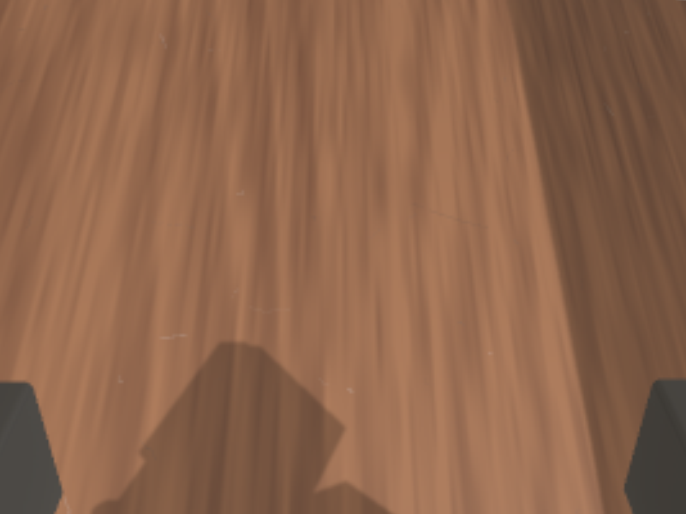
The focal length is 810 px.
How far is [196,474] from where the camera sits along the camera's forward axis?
0.177 m

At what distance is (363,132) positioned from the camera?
249mm

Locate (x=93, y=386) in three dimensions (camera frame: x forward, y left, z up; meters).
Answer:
(0.184, 0.057, -0.030)

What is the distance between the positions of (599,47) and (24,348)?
8.83 inches

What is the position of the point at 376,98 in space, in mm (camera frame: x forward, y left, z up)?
(259, -11, 50)

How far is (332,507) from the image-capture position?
0.583 ft

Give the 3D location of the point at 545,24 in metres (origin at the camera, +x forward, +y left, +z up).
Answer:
(0.300, -0.075, 0.086)

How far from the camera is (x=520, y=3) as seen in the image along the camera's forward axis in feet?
0.999

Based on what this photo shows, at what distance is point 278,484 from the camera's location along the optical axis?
179 mm

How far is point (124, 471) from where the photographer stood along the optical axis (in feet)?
0.571

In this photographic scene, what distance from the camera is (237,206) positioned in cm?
22.2

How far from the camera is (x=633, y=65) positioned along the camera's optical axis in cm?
29.5

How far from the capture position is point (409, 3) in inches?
11.48
